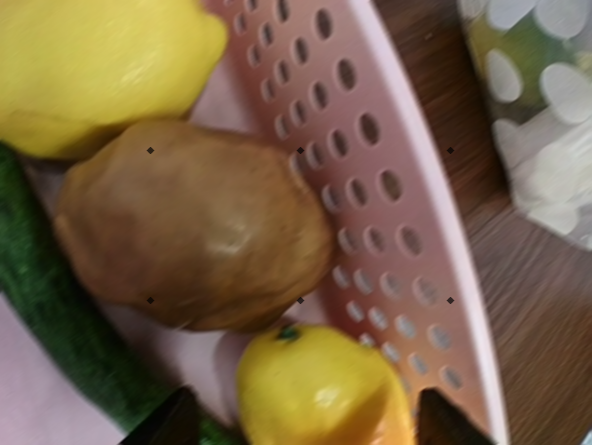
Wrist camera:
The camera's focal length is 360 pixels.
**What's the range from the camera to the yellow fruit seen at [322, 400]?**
3.7 inches

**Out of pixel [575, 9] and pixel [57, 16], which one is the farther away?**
pixel [575, 9]

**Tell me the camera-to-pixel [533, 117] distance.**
5.7 inches

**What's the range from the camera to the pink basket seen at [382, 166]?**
3.5 inches

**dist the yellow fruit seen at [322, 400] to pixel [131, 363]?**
2.5 inches

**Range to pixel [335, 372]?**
3.8 inches

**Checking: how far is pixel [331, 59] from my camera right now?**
3.4 inches

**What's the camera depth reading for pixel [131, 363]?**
4.2 inches

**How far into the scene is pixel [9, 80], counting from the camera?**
2.8 inches

